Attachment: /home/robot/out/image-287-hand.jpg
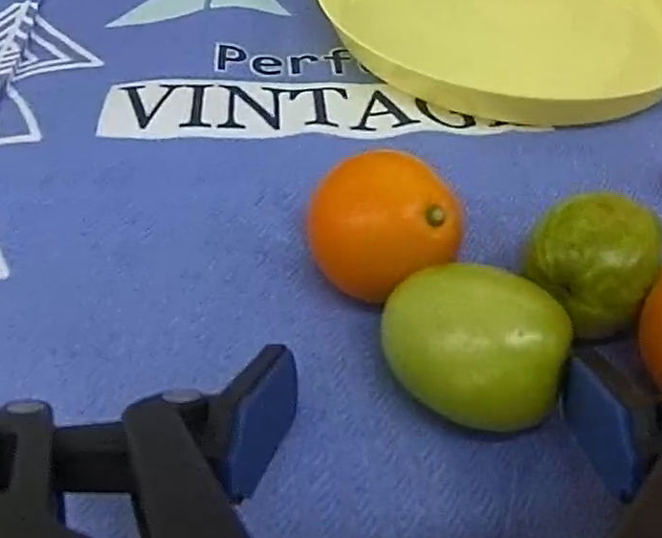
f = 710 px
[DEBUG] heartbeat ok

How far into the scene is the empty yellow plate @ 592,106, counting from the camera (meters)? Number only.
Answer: 0.268
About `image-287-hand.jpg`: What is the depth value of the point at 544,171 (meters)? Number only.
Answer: 0.260
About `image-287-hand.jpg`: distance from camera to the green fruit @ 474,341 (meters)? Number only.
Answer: 0.156
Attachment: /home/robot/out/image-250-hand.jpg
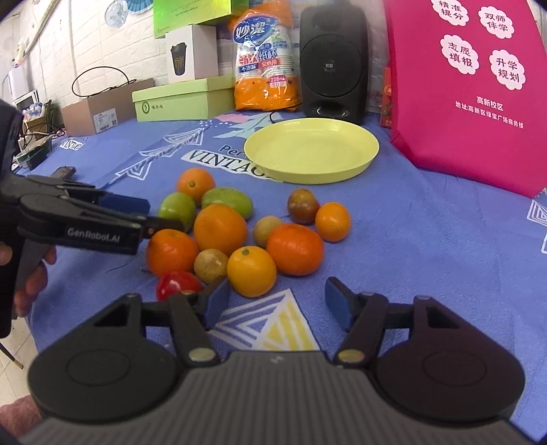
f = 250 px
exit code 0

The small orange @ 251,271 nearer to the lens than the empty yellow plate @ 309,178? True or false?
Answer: True
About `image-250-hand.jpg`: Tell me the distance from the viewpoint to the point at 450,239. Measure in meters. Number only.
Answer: 0.207
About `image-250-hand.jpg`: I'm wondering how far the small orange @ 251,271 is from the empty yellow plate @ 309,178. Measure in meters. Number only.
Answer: 0.161
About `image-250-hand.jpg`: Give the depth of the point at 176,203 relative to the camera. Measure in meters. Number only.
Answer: 0.237
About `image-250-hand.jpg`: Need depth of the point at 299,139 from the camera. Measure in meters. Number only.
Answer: 0.411
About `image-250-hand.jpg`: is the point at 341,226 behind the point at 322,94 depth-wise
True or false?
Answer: False
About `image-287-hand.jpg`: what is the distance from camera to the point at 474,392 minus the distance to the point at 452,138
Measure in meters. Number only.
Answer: -0.116
